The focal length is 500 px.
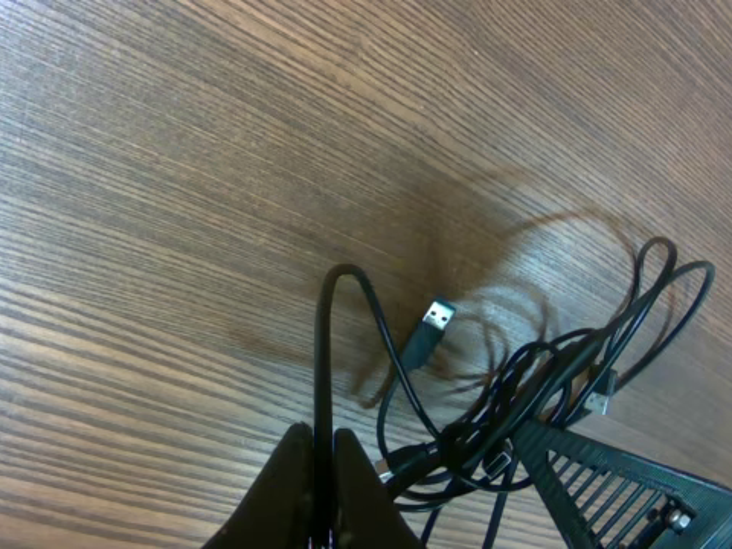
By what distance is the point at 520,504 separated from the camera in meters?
0.347

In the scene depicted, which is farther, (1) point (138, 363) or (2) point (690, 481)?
(1) point (138, 363)

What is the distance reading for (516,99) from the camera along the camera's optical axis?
23.2cm

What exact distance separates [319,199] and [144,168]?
0.072 metres

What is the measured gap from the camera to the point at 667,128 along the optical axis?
10.67 inches

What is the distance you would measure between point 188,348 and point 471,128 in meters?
0.162

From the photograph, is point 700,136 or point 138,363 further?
point 700,136

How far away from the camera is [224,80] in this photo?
0.183 m

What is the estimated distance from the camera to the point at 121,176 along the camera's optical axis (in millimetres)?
181

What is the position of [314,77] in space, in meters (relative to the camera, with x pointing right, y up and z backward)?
(-0.021, 0.078, -0.195)

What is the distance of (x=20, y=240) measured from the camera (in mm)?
175

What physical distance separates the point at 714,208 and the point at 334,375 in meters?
0.246

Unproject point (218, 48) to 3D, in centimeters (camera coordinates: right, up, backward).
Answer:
(-5.5, 8.4, -17.8)

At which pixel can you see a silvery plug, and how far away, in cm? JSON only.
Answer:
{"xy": [433, 322], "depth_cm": 25.3}

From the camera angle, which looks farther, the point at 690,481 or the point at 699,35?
the point at 699,35

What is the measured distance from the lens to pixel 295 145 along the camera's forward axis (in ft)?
0.662

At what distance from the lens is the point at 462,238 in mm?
248

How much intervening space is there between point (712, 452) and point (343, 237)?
0.371 metres
